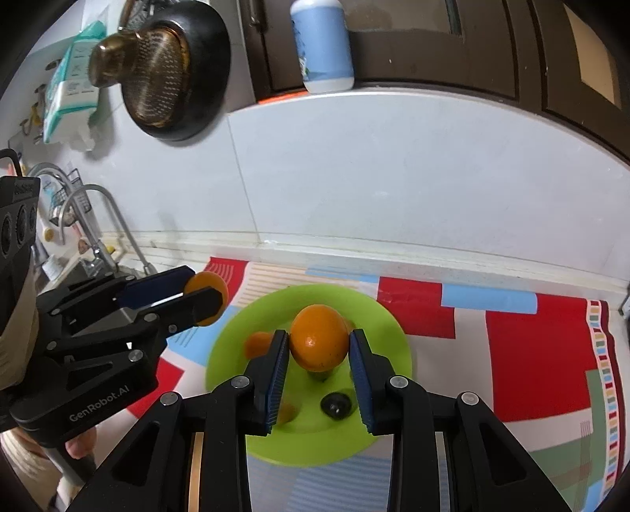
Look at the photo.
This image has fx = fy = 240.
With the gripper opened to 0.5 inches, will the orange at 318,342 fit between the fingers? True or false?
false
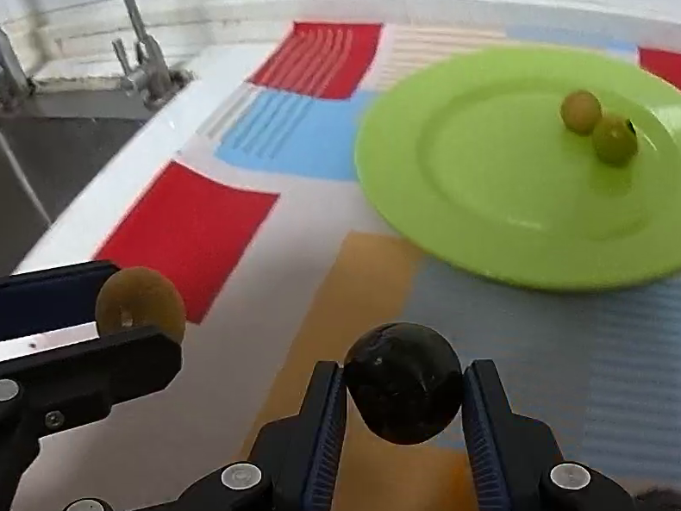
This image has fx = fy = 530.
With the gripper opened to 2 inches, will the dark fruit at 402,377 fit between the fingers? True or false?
true
